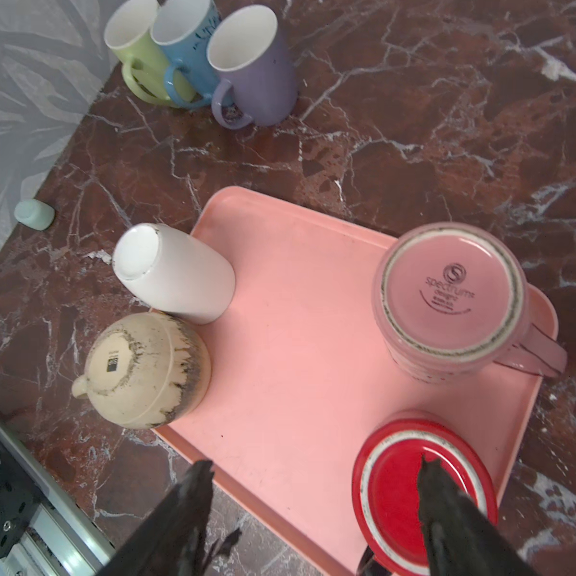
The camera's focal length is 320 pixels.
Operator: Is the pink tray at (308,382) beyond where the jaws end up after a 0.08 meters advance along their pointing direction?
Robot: Yes
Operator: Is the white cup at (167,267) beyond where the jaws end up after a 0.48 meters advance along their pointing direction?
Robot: No
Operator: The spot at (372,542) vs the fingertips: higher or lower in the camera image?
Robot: Lower
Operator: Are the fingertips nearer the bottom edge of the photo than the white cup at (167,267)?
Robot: Yes
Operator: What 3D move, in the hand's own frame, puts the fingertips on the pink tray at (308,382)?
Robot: 0.006 meters to the left, then 0.127 meters down, then 0.181 meters forward
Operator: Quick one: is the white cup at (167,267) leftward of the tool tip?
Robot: Yes
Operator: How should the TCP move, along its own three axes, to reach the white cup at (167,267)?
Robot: 0.130 meters to the left, then 0.023 meters down, then 0.200 meters forward
